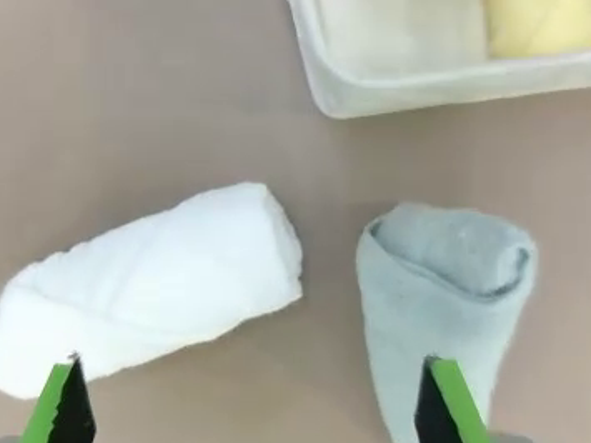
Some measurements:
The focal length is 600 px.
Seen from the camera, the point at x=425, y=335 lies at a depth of 309 millimeters.
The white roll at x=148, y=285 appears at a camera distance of 355 millimeters.
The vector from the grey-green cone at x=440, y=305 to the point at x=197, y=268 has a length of 150 millimeters.
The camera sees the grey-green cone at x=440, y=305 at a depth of 270 millimeters.
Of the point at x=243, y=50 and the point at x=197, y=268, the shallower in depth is the point at x=197, y=268.
